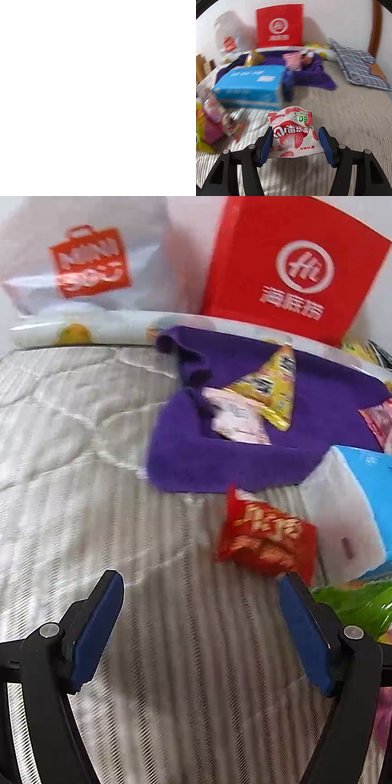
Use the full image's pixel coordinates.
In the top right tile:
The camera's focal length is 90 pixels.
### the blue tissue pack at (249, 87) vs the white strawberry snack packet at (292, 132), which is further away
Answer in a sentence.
Out of the blue tissue pack at (249, 87) and the white strawberry snack packet at (292, 132), the one further from the camera is the blue tissue pack.

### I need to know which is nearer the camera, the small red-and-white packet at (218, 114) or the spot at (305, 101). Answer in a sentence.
Comparing the small red-and-white packet at (218, 114) and the spot at (305, 101), the smaller distance from the camera belongs to the small red-and-white packet at (218, 114).

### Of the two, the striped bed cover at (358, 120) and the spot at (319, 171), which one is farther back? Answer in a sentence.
Of the two, the striped bed cover at (358, 120) and the spot at (319, 171), the farther is the striped bed cover at (358, 120).

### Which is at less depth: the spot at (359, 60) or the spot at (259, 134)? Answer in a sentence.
Of the two, the spot at (359, 60) and the spot at (259, 134), the one nearest the camera is the spot at (259, 134).

